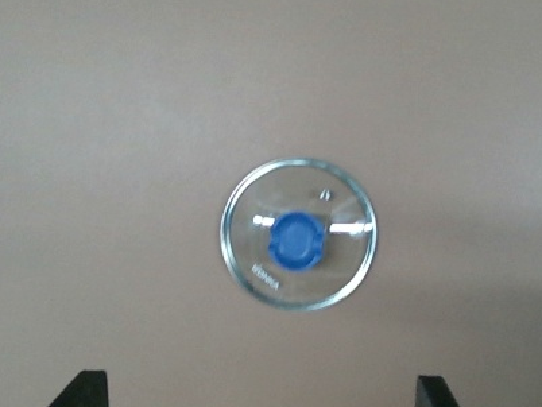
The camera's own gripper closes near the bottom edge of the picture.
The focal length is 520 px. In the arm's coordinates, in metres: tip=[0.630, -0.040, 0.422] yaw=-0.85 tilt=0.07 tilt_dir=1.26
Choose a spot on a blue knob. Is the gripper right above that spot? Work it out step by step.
Blue knob: at (295, 248)
Where the gripper would land: (300, 260)
Offset right in the picture ≈ -0.004 m
Offset up in the picture ≈ 0.012 m
Picture right, in the arm's axes = (cos(yaw), sin(yaw)) = (cos(-0.85), sin(-0.85)) = (0.660, -0.751)
Picture up, in the arm's axes = (-sin(yaw), cos(yaw)) = (0.751, 0.660)
Move = offset right × picture right + offset up × picture up = -0.004 × (0.660, -0.751) + 0.012 × (0.751, 0.660) = (0.006, 0.011) m
New position = tip + move = (0.630, -0.040) + (0.006, 0.011) = (0.636, -0.029) m
Length of the move = √(0.006² + 0.011²) = 0.013 m
Lined up (within 0.02 m)? 0.013 < 0.02, so yes
